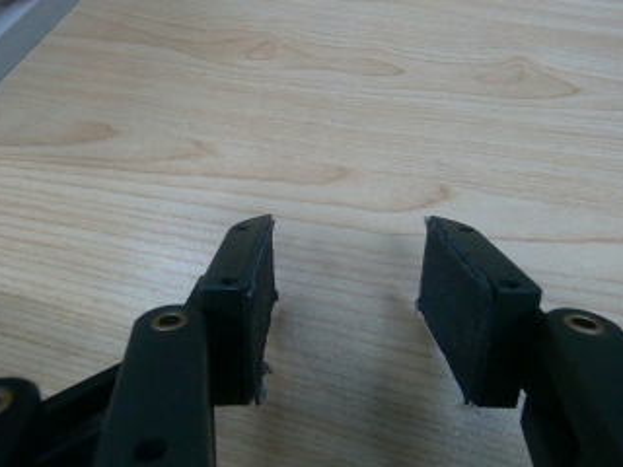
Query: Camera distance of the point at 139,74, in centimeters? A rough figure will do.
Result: 17cm
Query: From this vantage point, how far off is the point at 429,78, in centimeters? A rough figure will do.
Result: 17cm
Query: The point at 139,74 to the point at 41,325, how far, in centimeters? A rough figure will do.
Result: 11cm
